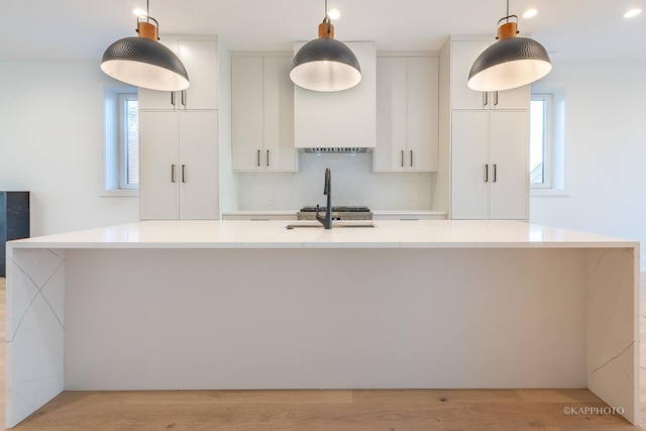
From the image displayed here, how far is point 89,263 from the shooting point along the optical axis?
5.55 feet

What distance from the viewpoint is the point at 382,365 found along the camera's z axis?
173 centimetres

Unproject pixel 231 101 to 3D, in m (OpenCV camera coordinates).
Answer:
(-0.95, -1.19, 3.69)

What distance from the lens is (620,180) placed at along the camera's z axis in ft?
13.4

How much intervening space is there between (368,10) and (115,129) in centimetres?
317

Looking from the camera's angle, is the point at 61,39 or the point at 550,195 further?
the point at 550,195

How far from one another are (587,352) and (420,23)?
2.77 meters

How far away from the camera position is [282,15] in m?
2.99

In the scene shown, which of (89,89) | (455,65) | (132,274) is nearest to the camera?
(132,274)

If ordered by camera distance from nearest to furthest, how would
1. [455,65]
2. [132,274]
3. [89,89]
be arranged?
[132,274] → [455,65] → [89,89]

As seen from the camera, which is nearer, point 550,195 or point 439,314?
point 439,314

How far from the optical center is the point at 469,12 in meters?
2.93

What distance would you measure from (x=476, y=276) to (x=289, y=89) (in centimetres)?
275

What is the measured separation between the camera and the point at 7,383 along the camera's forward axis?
4.71 ft

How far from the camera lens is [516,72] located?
6.67ft

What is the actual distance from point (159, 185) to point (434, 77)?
294cm

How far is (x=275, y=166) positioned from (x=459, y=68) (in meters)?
2.02

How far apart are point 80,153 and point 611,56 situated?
6008mm

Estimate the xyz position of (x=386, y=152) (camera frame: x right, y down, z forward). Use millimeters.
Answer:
(658, -652, 3695)

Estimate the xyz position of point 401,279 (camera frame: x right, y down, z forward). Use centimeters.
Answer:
(38, 31, 172)

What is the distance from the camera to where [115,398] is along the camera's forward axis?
1.66m

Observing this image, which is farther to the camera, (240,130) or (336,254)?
(240,130)

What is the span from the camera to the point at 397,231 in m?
1.71
